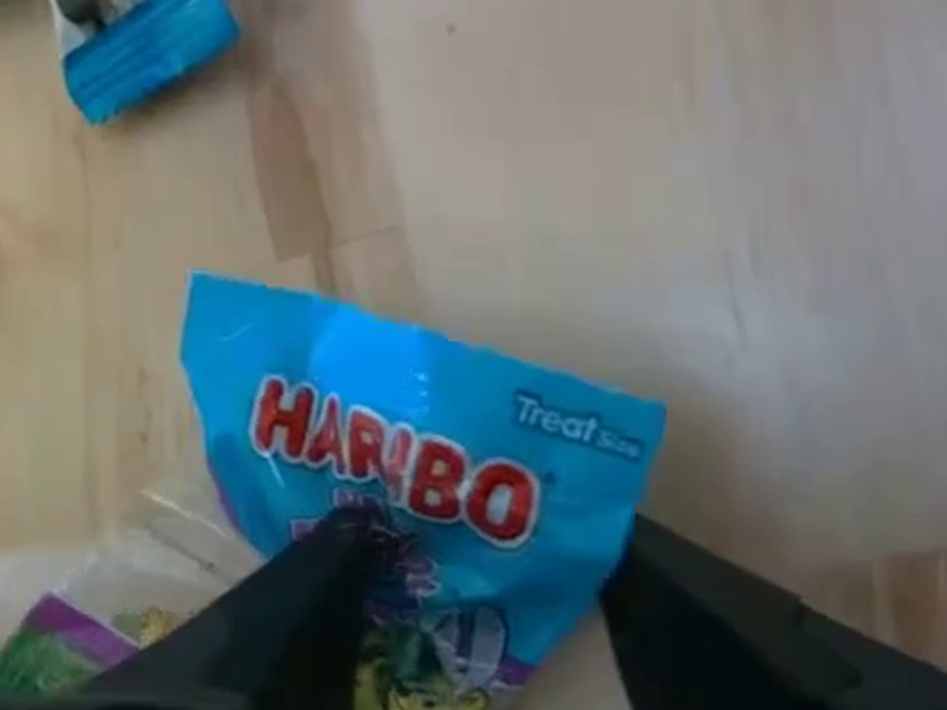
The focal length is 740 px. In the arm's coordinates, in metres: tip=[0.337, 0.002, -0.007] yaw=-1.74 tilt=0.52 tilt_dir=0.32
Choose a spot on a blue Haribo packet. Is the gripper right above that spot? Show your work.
Blue Haribo packet: pixel (424, 460)
Where the gripper would land: (486, 540)
Gap right in the picture ≈ -0.004 m
Gap up in the picture ≈ 0.011 m
Picture right, in the arm's axes = (cos(yaw), sin(yaw)) = (cos(-1.74), sin(-1.74)) = (-0.168, -0.986)
Picture up, in the arm's axes = (-sin(yaw), cos(yaw)) = (0.986, -0.168)
Move = gap right * picture right + gap up * picture up = -0.004 * (-0.168, -0.986) + 0.011 * (0.986, -0.168) = (0.012, 0.002) m
Goal = tip + move = (0.337, 0.002) + (0.012, 0.002) = (0.349, 0.004) m
Length of the move = sqrt(0.012^2 + 0.002^2) = 0.012 m
Lined up (within 0.02 m)? 0.012 < 0.02, so yes
